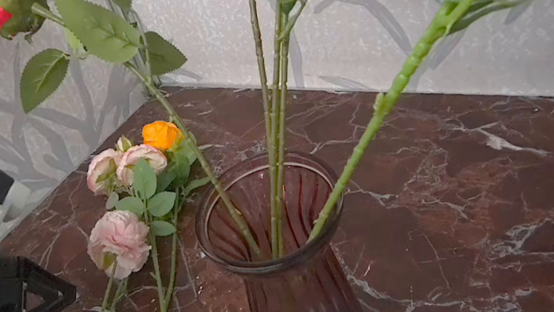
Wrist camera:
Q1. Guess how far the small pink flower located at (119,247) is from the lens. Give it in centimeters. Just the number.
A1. 51.5

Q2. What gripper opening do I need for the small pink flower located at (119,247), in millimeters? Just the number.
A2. 73

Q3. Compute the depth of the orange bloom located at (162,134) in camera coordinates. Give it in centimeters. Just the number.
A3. 73.0

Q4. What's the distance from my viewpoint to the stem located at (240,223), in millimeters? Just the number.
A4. 308

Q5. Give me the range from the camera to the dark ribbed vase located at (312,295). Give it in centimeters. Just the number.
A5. 27.5

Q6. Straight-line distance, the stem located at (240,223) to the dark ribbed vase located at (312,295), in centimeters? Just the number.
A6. 6.6

